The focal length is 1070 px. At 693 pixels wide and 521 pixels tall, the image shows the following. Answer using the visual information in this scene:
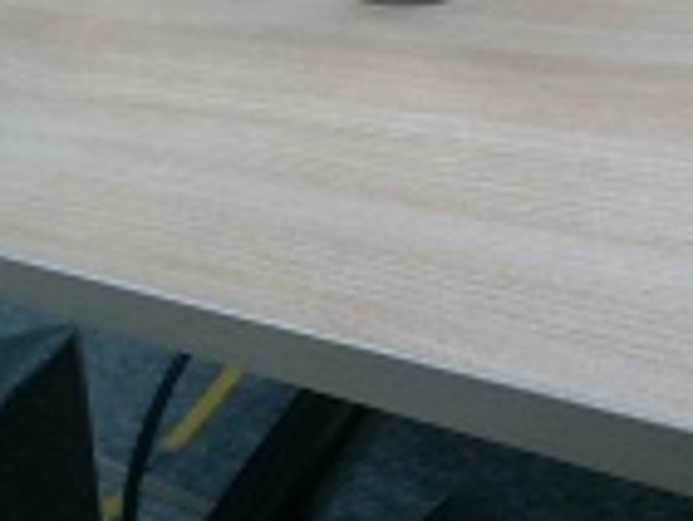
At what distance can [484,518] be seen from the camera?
703 mm

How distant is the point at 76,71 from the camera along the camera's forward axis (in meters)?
0.246

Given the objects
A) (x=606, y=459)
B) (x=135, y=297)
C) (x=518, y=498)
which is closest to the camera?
(x=606, y=459)

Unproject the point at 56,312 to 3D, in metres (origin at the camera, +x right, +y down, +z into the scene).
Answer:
(-0.051, 0.009, 0.198)

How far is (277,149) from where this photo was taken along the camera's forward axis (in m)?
0.198

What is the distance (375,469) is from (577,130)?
62.8 cm

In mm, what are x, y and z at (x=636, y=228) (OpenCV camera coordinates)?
(43, -5, 154)

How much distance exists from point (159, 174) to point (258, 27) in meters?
0.051

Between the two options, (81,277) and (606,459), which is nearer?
(606,459)

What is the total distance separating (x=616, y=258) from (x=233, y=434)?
71.5 centimetres

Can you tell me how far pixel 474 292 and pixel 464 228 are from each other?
0.015m

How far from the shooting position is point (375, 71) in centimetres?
20.9

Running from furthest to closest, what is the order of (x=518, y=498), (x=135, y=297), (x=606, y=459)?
(x=518, y=498) → (x=135, y=297) → (x=606, y=459)

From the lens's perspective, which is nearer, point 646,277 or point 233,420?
point 646,277

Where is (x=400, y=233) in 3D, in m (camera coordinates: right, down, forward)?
(0.009, -0.004, 0.170)

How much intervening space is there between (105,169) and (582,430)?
112 millimetres

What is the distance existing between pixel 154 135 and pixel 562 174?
8.5cm

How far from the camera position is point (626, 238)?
15.4 centimetres

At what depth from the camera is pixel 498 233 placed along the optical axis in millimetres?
163

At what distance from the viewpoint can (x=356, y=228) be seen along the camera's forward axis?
17.4 centimetres

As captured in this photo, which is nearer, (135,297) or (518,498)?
(135,297)

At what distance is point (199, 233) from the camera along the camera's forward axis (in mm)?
185

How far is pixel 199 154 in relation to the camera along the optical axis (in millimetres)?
204
